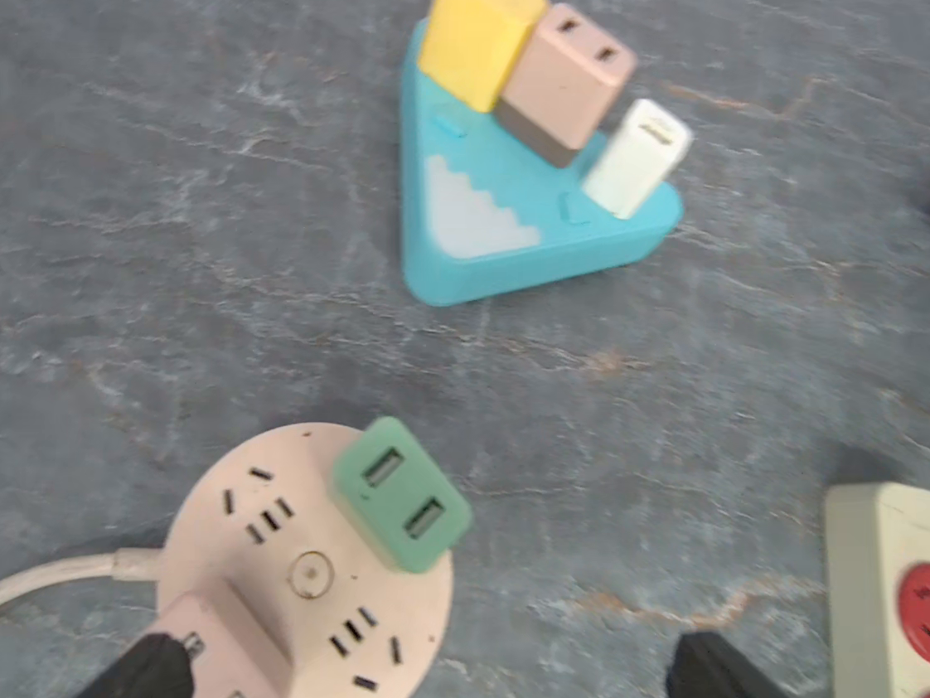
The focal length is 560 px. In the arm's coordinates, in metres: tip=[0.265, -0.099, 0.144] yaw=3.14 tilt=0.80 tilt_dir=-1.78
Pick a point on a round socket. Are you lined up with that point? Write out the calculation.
Round socket: at (299, 606)
Spot straight below the gripper: (358, 599)
Gap right in the image ≈ -0.020 m
Gap up in the image ≈ -0.002 m
Image right, in the arm's axes = (cos(yaw), sin(yaw)) = (cos(3.14), sin(3.14)) = (-1.000, 0.002)
Image up, in the arm's axes = (-sin(yaw), cos(yaw)) = (-0.002, -1.000)
Move = gap right × image right + gap up × image up = -0.020 × (-1.000, 0.002) + (-0.002) × (-0.002, -1.000) = (0.020, 0.002) m
New position = tip + move = (0.265, -0.099) + (0.020, 0.002) = (0.285, -0.097) m
Distance to move = √(0.020² + 0.002²) = 0.02010 m
Lined up (within 0.02 m)? 0.02010 ≥ 0.02, so no
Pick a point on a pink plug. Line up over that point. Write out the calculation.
Pink plug: at (225, 682)
Spot straight below the gripper: (358, 599)
Gap right in the image ≈ -0.038 m
Gap up in the image ≈ -0.014 m
Image right, in the arm's axes = (cos(yaw), sin(yaw)) = (cos(3.14), sin(3.14)) = (-1.000, 0.002)
Image up, in the arm's axes = (-sin(yaw), cos(yaw)) = (-0.002, -1.000)
Move = gap right × image right + gap up × image up = -0.038 × (-1.000, 0.002) + (-0.014) × (-0.002, -1.000) = (0.038, 0.014) m
New position = tip + move = (0.265, -0.099) + (0.038, 0.014) = (0.303, -0.085) m
Distance to move = √(0.038² + 0.014²) = 0.040 m
Lined up to begin with (within 0.02 m)? 0.040 ≥ 0.02, so no
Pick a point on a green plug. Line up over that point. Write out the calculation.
Green plug: at (399, 496)
Spot straight below the gripper: (358, 599)
Gap right in the image ≈ 0.007 m
Gap up in the image ≈ 0.030 m
Image right, in the arm's axes = (cos(yaw), sin(yaw)) = (cos(3.14), sin(3.14)) = (-1.000, 0.002)
Image up, in the arm's axes = (-sin(yaw), cos(yaw)) = (-0.002, -1.000)
Move = gap right × image right + gap up × image up = 0.007 × (-1.000, 0.002) + 0.030 × (-0.002, -1.000) = (-0.007, -0.030) m
New position = tip + move = (0.265, -0.099) + (-0.007, -0.030) = (0.258, -0.129) m
Distance to move = √((-0.007)² + (-0.030)²) = 0.031 m
Lined up to begin with (within 0.02 m)? 0.031 ≥ 0.02, so no
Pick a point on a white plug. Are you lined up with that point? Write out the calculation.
White plug: at (632, 158)
Spot straight below the gripper: (358, 599)
Gap right in the image ≈ 0.102 m
Gap up in the image ≈ 0.154 m
Image right, in the arm's axes = (cos(yaw), sin(yaw)) = (cos(3.14), sin(3.14)) = (-1.000, 0.002)
Image up, in the arm's axes = (-sin(yaw), cos(yaw)) = (-0.002, -1.000)
Move = gap right × image right + gap up × image up = 0.102 × (-1.000, 0.002) + 0.154 × (-0.002, -1.000) = (-0.102, -0.154) m
New position = tip + move = (0.265, -0.099) + (-0.102, -0.154) = (0.163, -0.253) m
Distance to move = √((-0.102)² + (-0.154)²) = 0.185 m
Lined up (within 0.02 m)? 0.185 ≥ 0.02, so no
